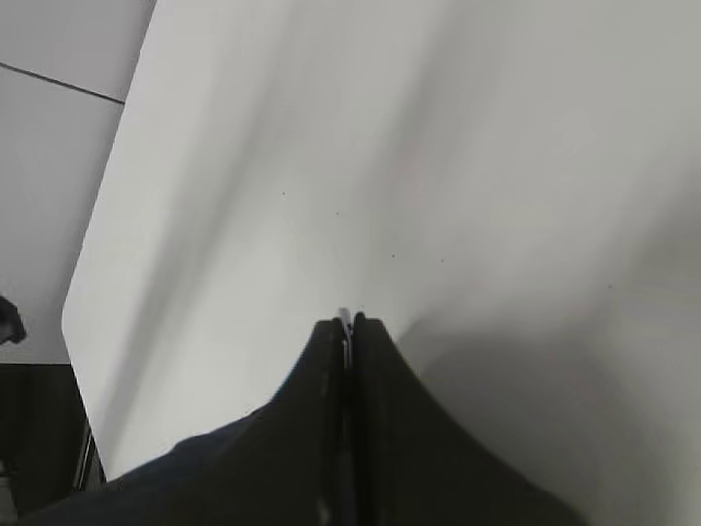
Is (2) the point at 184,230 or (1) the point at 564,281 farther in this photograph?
(2) the point at 184,230

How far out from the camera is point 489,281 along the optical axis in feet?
0.806

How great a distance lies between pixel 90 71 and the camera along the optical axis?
695 mm

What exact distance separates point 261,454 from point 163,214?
505mm

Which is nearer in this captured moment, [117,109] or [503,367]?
[503,367]

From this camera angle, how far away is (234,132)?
45.7 centimetres

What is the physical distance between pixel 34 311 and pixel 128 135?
0.328 metres

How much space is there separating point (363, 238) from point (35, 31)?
56.2 cm

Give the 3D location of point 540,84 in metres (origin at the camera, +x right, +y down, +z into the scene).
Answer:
(0.084, -0.071, 0.244)

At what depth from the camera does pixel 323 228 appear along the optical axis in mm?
342

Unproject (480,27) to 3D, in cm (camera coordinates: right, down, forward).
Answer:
(6.5, -11.0, 27.7)

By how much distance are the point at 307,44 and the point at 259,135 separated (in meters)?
0.079

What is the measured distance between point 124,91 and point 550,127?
64.7 cm

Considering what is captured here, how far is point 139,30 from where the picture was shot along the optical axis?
0.700 metres

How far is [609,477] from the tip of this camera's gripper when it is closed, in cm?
13.1

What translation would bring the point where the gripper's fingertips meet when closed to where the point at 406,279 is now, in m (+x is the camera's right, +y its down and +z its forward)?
(0.030, -0.006, 0.161)

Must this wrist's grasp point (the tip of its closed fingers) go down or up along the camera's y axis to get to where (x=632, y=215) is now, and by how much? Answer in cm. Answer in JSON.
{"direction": "up", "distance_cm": 3.6}

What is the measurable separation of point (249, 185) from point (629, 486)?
32.1 centimetres

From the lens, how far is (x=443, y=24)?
11.69 inches

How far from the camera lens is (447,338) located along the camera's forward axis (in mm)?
257

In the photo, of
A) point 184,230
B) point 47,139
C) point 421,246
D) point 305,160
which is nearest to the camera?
point 421,246

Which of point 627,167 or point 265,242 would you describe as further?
point 265,242

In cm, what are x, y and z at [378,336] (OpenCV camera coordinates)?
(0.5, 1.9, 10.7)

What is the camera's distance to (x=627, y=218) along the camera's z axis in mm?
206

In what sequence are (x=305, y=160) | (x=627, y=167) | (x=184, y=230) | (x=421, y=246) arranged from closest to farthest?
(x=627, y=167), (x=421, y=246), (x=305, y=160), (x=184, y=230)

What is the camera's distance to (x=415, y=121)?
29.8cm

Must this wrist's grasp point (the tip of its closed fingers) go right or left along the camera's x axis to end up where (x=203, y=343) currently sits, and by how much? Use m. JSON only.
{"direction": "left", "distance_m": 0.118}
